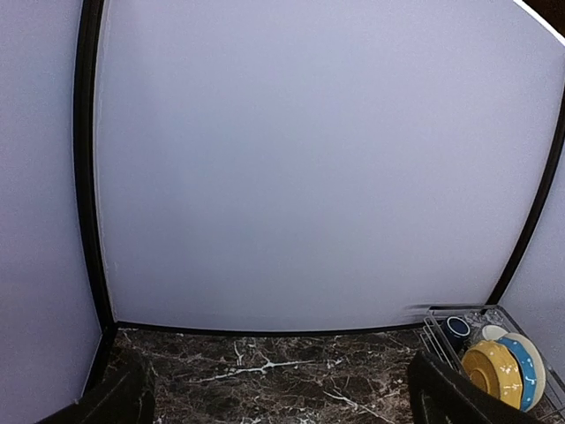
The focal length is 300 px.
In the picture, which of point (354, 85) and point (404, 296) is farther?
point (404, 296)

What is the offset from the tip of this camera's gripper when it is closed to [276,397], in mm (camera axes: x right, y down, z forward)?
(1, 317, 440)

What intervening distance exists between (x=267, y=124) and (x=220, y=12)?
8.58 inches

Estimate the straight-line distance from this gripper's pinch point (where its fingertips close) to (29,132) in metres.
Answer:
0.43

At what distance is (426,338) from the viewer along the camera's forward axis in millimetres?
734

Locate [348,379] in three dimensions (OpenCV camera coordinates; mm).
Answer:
(164, 372, 595)

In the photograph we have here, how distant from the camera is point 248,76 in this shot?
48.4 centimetres

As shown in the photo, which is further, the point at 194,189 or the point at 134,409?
the point at 194,189

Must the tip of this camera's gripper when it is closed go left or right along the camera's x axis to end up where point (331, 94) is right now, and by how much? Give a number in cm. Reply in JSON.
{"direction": "right", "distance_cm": 10.0}

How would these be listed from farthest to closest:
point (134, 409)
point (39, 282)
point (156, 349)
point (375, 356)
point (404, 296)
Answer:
point (404, 296), point (375, 356), point (156, 349), point (39, 282), point (134, 409)

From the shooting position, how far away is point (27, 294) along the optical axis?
318mm

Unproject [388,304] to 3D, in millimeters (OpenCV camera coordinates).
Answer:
(308, 247, 758)

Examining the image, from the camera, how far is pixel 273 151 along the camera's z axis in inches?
21.52

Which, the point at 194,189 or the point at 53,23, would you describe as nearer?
the point at 53,23

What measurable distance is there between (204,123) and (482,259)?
0.85m

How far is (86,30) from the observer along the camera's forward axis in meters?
0.37

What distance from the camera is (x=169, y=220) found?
0.57 meters

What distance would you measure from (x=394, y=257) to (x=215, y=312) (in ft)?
1.46

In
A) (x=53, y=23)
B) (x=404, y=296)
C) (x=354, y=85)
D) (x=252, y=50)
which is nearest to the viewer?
(x=53, y=23)

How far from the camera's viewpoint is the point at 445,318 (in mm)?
676

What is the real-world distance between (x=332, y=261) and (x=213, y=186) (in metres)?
0.31

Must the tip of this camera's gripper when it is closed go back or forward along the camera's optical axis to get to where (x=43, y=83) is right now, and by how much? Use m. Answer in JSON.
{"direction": "forward", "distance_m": 0.221}

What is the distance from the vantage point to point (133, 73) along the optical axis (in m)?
0.45

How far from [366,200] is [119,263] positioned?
21.54 inches

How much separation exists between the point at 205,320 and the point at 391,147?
0.57 m

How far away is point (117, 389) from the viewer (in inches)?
2.70

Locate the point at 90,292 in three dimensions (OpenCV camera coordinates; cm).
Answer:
(-40.6, 17.6, 56.7)
